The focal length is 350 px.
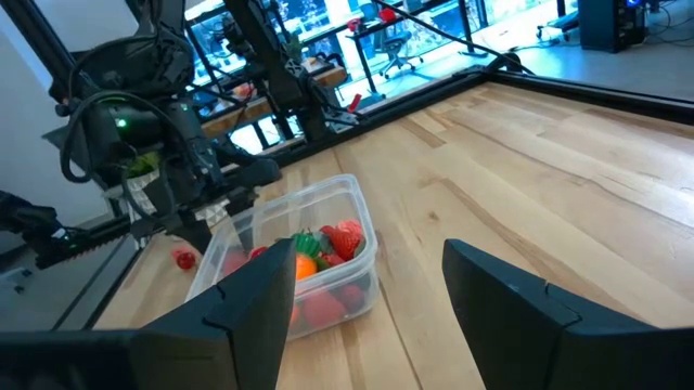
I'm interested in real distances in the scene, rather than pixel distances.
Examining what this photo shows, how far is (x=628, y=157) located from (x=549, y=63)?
3443 millimetres

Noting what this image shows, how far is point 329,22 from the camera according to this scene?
3282mm

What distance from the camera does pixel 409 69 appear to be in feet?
12.323

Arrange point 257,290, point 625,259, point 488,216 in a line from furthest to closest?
point 488,216 > point 625,259 > point 257,290

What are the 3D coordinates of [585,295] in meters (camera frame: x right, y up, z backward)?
(0.170, -0.070, -0.246)

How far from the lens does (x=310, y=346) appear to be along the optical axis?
299 millimetres

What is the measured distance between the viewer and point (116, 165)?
1.117 ft

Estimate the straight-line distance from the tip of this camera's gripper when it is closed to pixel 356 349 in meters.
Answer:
0.199

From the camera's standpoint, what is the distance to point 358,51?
3412 millimetres

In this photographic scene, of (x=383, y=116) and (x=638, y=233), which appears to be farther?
(x=383, y=116)

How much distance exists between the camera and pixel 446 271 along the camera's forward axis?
10.5 cm

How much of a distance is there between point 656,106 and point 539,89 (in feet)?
0.673

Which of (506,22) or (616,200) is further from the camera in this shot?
(506,22)

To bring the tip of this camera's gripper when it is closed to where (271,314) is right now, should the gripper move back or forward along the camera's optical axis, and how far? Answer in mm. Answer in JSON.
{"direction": "back", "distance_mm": 32}

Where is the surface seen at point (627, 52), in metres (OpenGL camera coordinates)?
(2.179, 1.110, -2.676)

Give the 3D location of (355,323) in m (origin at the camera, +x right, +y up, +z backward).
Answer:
(0.009, -0.110, -0.303)

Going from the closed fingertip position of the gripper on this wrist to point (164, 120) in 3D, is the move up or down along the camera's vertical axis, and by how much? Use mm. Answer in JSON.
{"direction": "up", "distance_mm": 100}

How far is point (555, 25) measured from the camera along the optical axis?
11.368ft

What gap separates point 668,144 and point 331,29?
3.348m

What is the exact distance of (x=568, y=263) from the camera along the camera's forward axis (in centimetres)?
27.4

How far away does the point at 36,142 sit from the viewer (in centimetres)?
255.8

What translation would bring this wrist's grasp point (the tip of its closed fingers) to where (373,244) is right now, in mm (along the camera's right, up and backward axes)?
(13, -22, -184)

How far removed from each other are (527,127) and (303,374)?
43.5 cm

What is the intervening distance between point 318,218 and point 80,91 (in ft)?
0.946

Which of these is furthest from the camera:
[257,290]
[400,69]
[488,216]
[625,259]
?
[400,69]

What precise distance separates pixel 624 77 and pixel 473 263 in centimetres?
301.1

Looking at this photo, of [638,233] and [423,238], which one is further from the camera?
[423,238]
